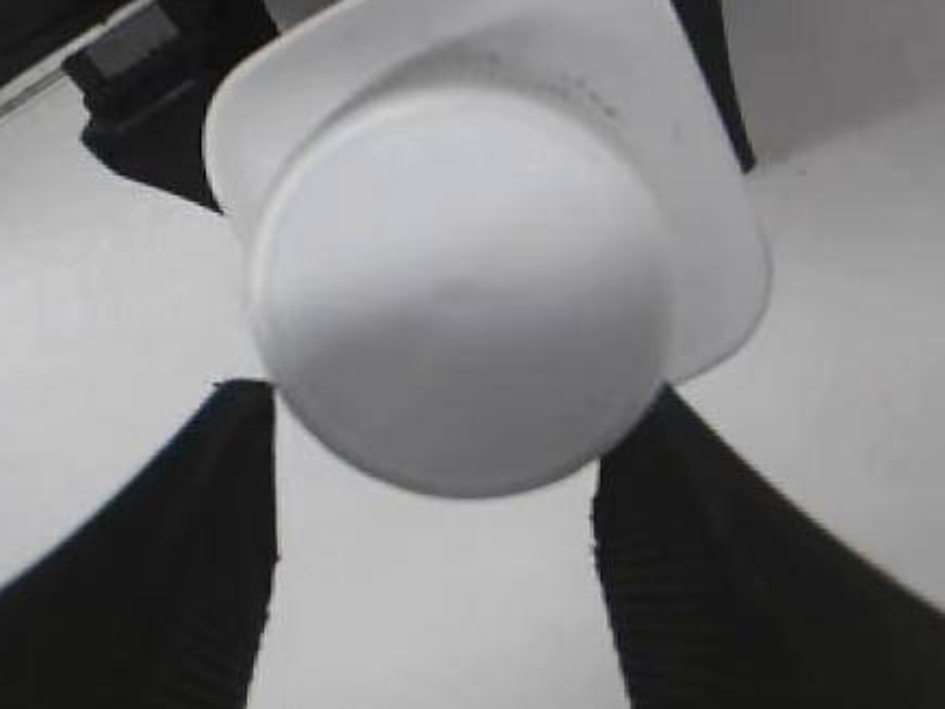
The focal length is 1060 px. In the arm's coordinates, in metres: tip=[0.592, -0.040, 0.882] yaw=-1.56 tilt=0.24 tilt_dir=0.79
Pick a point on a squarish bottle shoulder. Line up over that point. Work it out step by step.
Squarish bottle shoulder: at (668, 118)
Where the gripper would land: (436, 451)
Error right in the picture ≈ 0.024 m
Error up in the picture ≈ 0.038 m
Picture right, in the arm's axes = (cos(yaw), sin(yaw)) = (cos(-1.56), sin(-1.56)) = (0.011, -1.000)
Picture up, in the arm's axes = (-sin(yaw), cos(yaw)) = (1.000, 0.011)
Move = error right × picture right + error up × picture up = 0.024 × (0.011, -1.000) + 0.038 × (1.000, 0.011) = (0.038, -0.024) m
New position = tip + move = (0.592, -0.040) + (0.038, -0.024) = (0.630, -0.064) m
Length of the move = √(0.038² + (-0.024)²) = 0.045 m
Lined up already (within 0.02 m)? 0.045 ≥ 0.02, so no
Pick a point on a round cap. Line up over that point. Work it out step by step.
Round cap: at (456, 289)
Where the gripper would land: (436, 451)
Error right in the picture ≈ 0.004 m
Error up in the picture ≈ 0.026 m
Picture right, in the arm's axes = (cos(yaw), sin(yaw)) = (cos(-1.56), sin(-1.56)) = (0.011, -1.000)
Picture up, in the arm's axes = (-sin(yaw), cos(yaw)) = (1.000, 0.011)
Move = error right × picture right + error up × picture up = 0.004 × (0.011, -1.000) + 0.026 × (1.000, 0.011) = (0.026, -0.004) m
New position = tip + move = (0.592, -0.040) + (0.026, -0.004) = (0.618, -0.044) m
Length of the move = √(0.026² + (-0.004)²) = 0.026 m
Lined up already (within 0.02 m)? 0.026 ≥ 0.02, so no
